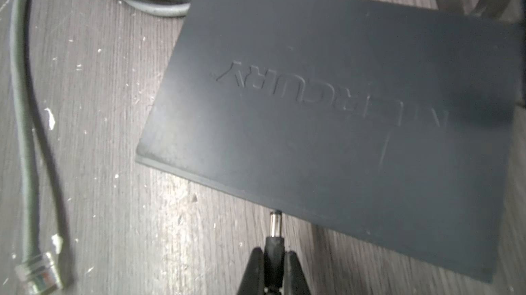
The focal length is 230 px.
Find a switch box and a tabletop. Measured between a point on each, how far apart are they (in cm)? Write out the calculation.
Switch box: pixel (341, 123), depth ≈ 10.3 cm
Tabletop: pixel (110, 137), depth ≈ 14.5 cm
Offset across the image ≈ 13.6 cm
Depth offset = 14.5 - 10.3 = 4.2 cm
Total distance = √(offset across the image² + depth offset²) = √(13.6² + 4.2²) = 14.2 cm
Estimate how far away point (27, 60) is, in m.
0.166
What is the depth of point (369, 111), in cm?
10.3
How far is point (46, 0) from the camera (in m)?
0.175
